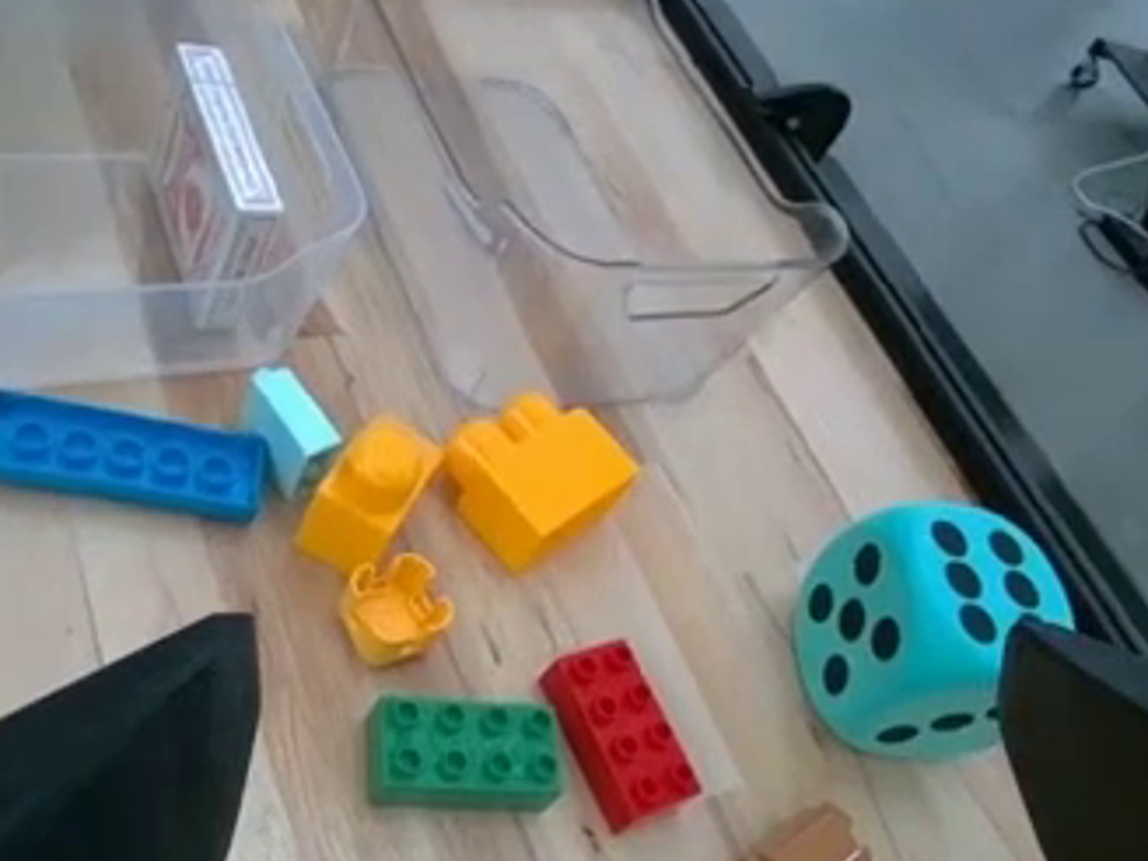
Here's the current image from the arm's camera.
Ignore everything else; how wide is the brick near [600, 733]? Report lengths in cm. roughly 3.6 cm
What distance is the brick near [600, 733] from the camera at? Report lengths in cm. roughly 41.1 cm
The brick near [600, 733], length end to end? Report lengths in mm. roughly 65 mm
